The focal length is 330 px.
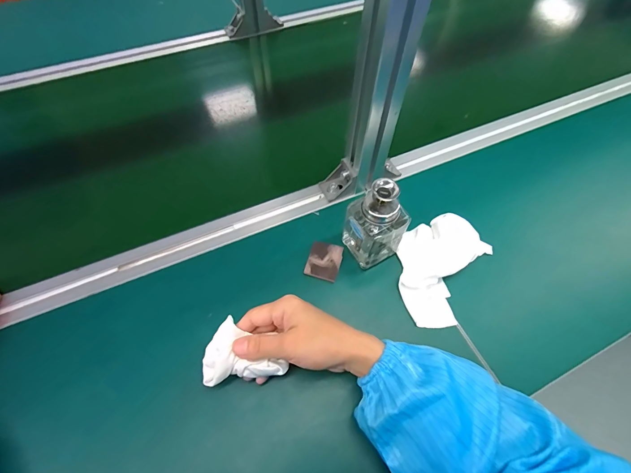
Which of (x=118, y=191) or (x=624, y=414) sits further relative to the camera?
(x=624, y=414)

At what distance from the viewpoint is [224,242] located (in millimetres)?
417

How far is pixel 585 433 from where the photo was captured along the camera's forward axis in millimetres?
1029

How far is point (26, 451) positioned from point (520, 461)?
43.0cm

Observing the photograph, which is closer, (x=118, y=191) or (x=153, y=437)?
(x=153, y=437)

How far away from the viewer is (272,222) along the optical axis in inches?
17.07

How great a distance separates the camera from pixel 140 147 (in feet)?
1.736

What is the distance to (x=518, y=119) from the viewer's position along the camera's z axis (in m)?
0.533

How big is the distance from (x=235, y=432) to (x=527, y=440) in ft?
0.856

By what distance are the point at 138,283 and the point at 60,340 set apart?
94mm

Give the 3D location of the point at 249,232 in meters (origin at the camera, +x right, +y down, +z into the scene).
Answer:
(-0.085, -0.006, 0.424)

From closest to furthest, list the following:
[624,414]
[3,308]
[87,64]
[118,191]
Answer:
[3,308] → [118,191] → [87,64] → [624,414]

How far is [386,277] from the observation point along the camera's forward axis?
395 mm

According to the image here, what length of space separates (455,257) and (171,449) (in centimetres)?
35.6

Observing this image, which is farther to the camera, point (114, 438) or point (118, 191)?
point (118, 191)

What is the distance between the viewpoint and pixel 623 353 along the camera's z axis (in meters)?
1.010

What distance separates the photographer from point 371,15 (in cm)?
28.3

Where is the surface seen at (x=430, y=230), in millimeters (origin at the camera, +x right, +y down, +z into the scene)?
(140, -8, 397)

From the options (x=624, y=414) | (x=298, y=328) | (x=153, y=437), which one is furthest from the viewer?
(x=624, y=414)

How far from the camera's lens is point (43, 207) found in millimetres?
454

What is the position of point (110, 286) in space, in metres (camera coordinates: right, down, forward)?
(-0.241, 0.059, 0.386)

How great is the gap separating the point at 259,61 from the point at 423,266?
581mm

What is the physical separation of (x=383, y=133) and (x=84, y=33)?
3.482 feet
